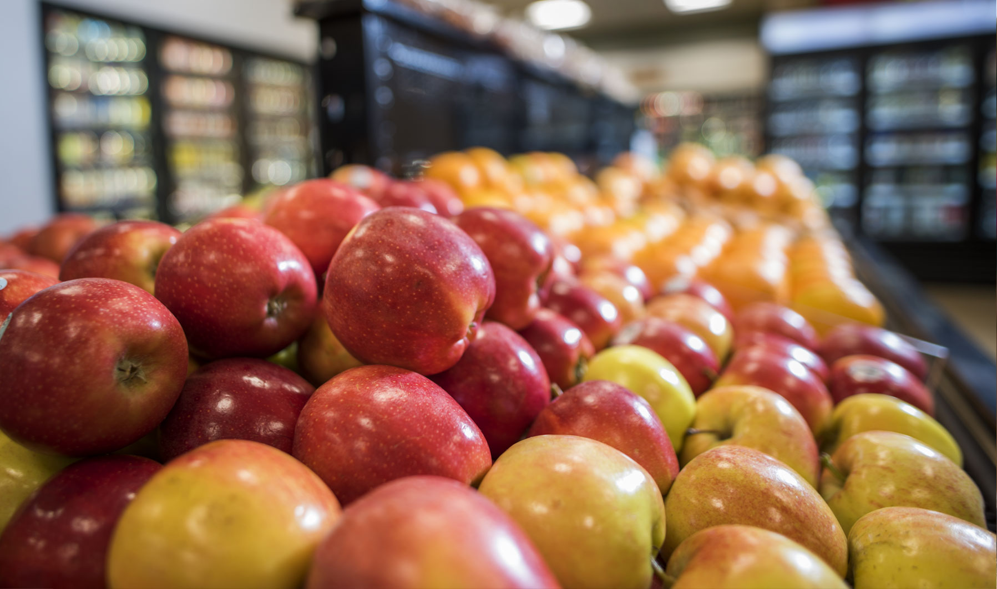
How far is the green apple located at (752, 501) to the apple located at (386, 431)? Measure in cm.
16.0 centimetres
Next: overall length of the green apple located at (752, 501). Measure in cm.
7.5 centimetres
Distance of the apple located at (386, 431) from the lens? Measure in cm.
31.0 centimetres
Need to know how long the apple located at (386, 431) is before moving on. Measure in cm.
7.7 centimetres
Give me the depth of the green apple located at (752, 501). Measure in cm.
33.3 centimetres
